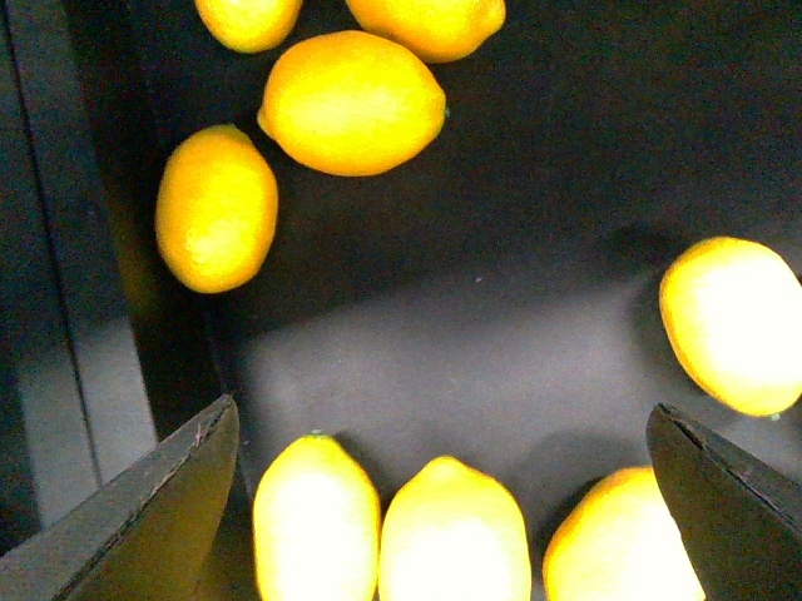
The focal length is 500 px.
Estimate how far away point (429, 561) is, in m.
0.187
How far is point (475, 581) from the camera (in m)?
0.183
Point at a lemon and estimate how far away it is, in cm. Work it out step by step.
Location: (453, 531)
Edges: (382, 528), (525, 528)
Span in the image = 525 - 382 = 143 px
Physical span ≈ 5.7 cm
Distance = focal length * physical span / span in the image = 500 * 5.7 / 143 = 19.9 cm
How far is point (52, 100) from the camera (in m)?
0.221
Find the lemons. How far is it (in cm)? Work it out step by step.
Location: (351, 103)
Edges: (268, 77), (438, 133)
Span in the image = sqrt((438 - 268)^2 + (133 - 77)^2) = 179 px
Physical span ≈ 8.5 cm
Distance = focal length * physical span / span in the image = 500 * 8.5 / 179 = 23.7 cm
